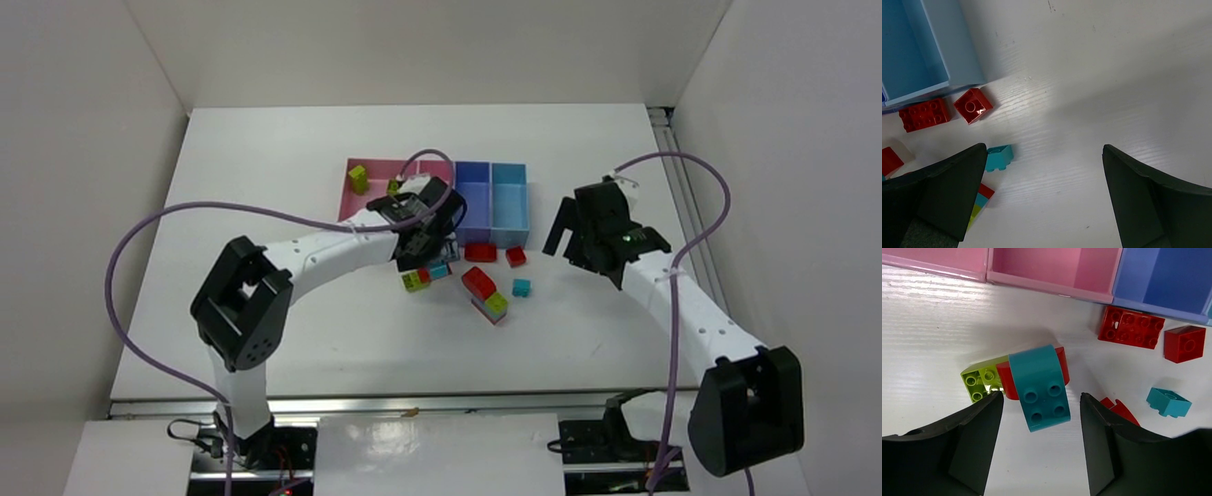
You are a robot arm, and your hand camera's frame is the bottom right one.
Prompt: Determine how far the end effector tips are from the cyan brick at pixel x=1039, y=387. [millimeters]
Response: Approximately 18 mm.

